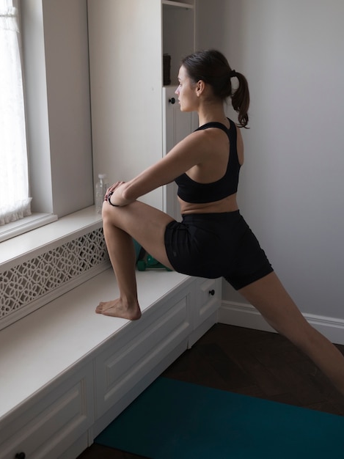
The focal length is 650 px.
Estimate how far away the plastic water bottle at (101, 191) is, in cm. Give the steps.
Edges: (100, 173), (100, 213)
Actual size ≈ 20.5 cm
Size in pixels = 213 - 173 = 40 px
Distance from the camera = focal length * actual size / size in pixels = 650 * 20.5 / 40 = 333.1 cm
